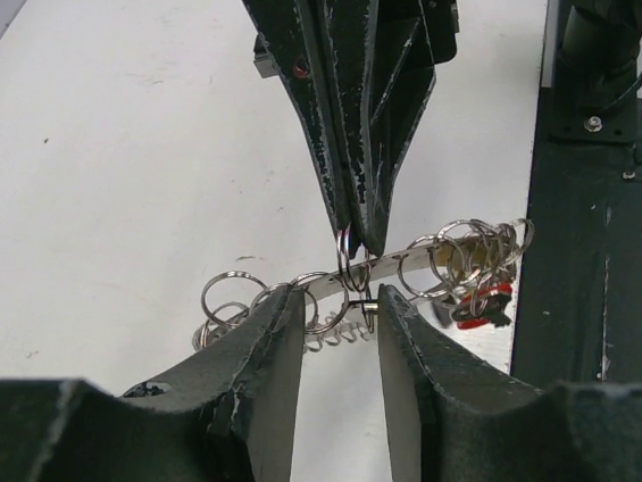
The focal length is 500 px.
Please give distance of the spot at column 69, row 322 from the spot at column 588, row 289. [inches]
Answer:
16.7 inches
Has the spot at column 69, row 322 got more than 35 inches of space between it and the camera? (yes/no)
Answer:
No
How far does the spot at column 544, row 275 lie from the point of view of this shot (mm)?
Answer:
368 millimetres
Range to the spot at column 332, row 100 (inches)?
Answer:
5.1 inches
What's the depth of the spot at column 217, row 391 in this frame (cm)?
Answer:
7.2 centimetres
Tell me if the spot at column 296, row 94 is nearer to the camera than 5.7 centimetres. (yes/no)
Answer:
No
